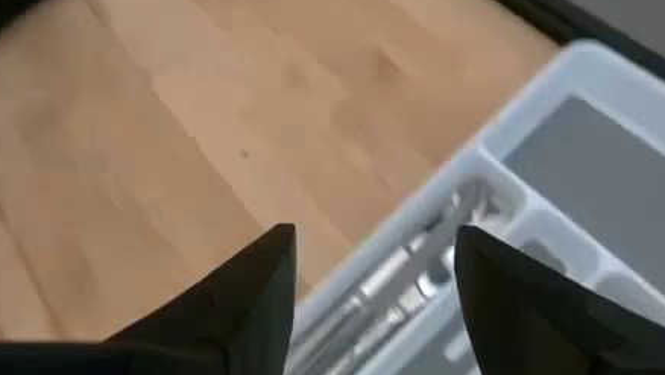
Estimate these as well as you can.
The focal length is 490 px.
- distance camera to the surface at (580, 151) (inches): 15.3
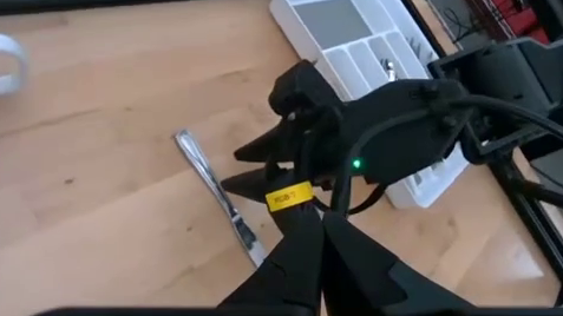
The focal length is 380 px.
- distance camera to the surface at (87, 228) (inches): 13.2
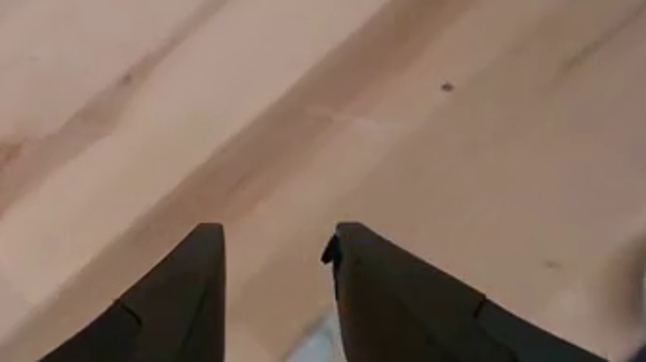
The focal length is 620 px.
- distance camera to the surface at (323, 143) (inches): 10.0
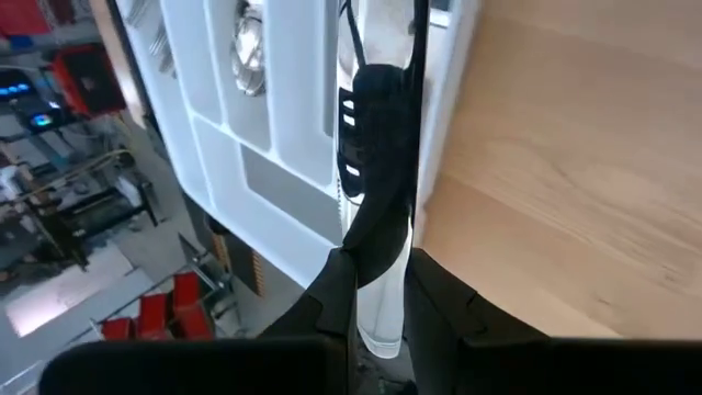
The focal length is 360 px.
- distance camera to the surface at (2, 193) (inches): 124.5
